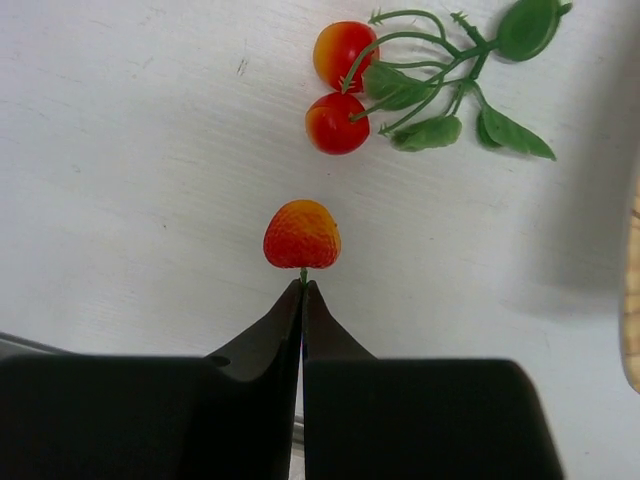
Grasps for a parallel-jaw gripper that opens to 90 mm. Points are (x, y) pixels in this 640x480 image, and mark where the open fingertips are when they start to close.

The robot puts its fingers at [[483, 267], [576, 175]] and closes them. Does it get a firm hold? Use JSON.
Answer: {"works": false, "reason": "misses"}

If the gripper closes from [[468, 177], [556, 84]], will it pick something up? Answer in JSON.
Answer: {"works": true}

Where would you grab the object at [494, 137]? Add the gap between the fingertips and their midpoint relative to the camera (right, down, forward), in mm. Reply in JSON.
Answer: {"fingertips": [[485, 168], [539, 97]], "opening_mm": 33, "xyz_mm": [78, -45, 158]}

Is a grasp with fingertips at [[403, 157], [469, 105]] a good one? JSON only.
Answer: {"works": false, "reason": "slips"}

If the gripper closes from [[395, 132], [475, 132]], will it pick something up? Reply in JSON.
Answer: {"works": false, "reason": "slips"}

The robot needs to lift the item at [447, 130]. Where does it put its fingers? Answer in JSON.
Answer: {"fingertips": [[420, 95], [448, 166]]}

